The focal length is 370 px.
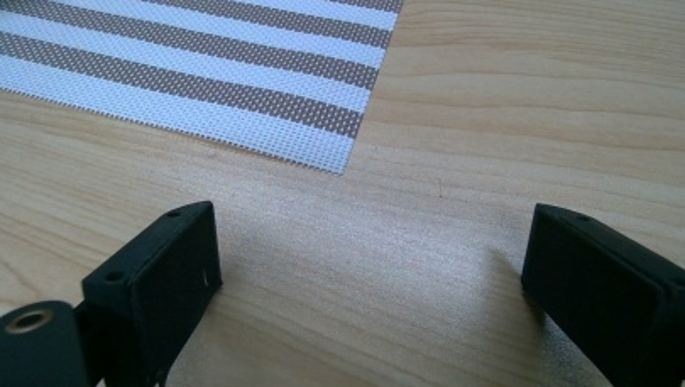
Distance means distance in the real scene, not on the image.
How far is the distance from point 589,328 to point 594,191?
0.063 metres

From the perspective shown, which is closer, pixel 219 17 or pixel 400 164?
pixel 400 164

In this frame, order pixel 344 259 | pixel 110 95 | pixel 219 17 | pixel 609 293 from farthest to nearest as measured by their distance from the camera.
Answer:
pixel 219 17 > pixel 110 95 > pixel 344 259 > pixel 609 293

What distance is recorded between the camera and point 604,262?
0.065 metres

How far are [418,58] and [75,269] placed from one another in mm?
135

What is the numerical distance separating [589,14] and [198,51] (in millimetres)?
164

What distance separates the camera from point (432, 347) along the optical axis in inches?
3.68

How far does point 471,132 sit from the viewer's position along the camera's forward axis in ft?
0.414

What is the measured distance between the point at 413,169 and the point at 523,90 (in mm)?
56

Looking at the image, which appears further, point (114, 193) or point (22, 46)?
point (22, 46)

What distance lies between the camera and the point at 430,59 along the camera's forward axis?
0.143 meters

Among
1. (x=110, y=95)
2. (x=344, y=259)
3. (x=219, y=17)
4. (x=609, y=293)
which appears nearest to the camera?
(x=609, y=293)

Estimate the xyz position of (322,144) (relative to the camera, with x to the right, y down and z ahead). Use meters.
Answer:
(-0.007, -0.016, 0.123)

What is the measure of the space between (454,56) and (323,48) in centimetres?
5.1

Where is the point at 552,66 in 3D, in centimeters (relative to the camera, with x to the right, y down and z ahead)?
(8.1, -4.9, 14.2)

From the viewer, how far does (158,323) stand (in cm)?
6.2

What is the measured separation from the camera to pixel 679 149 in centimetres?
12.4

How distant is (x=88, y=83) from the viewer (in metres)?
0.135

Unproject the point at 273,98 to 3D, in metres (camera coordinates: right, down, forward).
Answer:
(-0.025, -0.034, 0.132)

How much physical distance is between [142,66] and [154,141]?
37mm

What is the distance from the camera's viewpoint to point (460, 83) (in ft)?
0.449

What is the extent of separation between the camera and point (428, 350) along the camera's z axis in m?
0.093

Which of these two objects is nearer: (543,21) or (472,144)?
(472,144)
